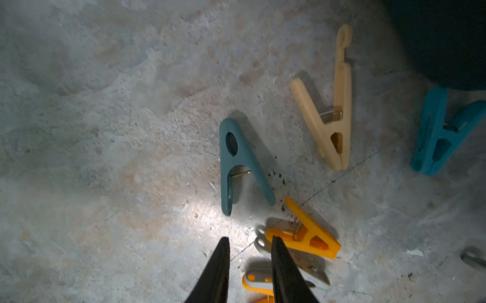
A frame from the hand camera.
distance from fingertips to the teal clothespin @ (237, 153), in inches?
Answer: 2.0 inches.
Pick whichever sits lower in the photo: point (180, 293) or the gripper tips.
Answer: Point (180, 293).
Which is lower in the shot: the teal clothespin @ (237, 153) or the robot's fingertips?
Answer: The robot's fingertips.
